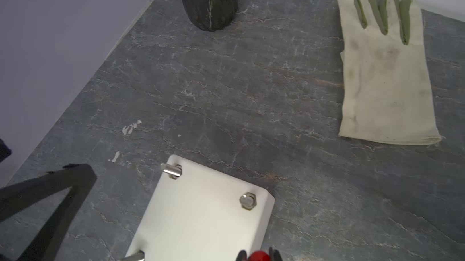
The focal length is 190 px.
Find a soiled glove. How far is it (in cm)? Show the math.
Position in the image: (387, 105)
Opposite edges: (343, 69), (426, 67)
Apparent size = √((426 - 343)² + (69 - 67)²) = 83 px
Actual size ≈ 12.5 cm
Depth = focal length · actual size / apparent size = 190 · 12.5 / 83 = 28.6 cm
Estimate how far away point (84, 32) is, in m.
0.375
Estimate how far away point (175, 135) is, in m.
0.329
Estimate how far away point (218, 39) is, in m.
0.369
